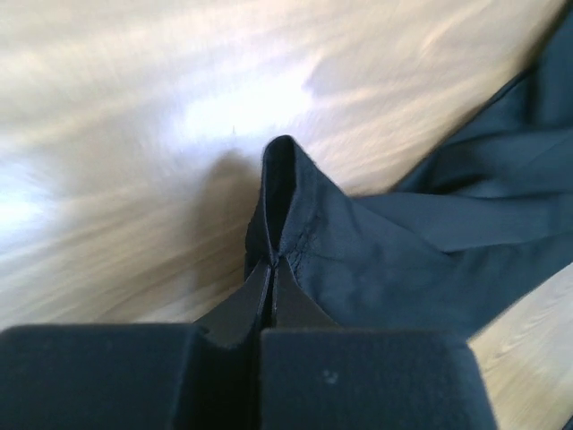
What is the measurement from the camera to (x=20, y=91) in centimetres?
13.1

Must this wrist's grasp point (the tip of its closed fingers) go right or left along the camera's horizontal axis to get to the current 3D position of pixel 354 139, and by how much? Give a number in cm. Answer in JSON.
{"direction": "right", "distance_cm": 4.6}

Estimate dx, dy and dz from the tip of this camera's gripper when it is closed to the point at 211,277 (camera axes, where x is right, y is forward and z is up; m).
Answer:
(-0.033, 0.030, -0.011)

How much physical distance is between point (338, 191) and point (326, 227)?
0.02m

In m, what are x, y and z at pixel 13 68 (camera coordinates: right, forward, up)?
(-0.102, 0.129, 0.056)

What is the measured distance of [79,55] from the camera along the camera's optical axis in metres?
0.14

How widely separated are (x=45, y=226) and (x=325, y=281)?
0.15 metres

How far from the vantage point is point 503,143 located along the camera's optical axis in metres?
0.26

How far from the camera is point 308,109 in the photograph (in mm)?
193

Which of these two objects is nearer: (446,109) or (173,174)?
(173,174)

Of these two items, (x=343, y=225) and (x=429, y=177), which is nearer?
(x=343, y=225)

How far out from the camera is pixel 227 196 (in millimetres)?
177

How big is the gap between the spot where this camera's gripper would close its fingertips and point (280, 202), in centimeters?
3.5

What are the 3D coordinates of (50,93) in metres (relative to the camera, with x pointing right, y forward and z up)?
(-0.093, 0.136, 0.049)

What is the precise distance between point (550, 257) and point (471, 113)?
172mm

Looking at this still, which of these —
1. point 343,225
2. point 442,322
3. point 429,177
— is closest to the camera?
point 343,225

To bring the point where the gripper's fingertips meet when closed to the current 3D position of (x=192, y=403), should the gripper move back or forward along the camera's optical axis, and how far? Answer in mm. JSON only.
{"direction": "back", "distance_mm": 111}

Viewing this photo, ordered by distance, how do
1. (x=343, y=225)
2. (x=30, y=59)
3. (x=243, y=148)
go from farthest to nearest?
(x=343, y=225)
(x=243, y=148)
(x=30, y=59)

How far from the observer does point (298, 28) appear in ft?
0.60

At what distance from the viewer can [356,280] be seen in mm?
229

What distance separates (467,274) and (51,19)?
302 mm

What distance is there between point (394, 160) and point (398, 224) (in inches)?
1.66

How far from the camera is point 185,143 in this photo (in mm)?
163

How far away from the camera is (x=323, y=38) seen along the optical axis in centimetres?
19.2

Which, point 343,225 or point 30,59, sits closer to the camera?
point 30,59

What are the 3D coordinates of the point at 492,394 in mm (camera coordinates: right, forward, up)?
(197, 335, -169)
